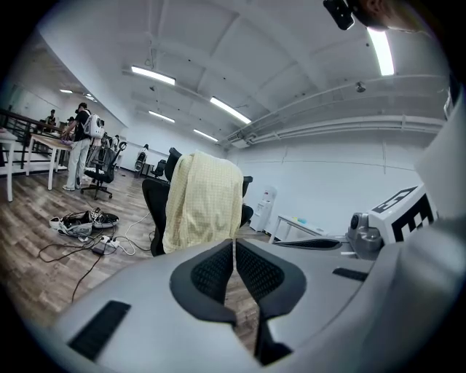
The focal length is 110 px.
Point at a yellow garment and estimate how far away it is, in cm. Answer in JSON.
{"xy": [204, 202], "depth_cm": 22.1}
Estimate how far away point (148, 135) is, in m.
4.147
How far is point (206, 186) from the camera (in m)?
0.229
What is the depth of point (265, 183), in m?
3.378
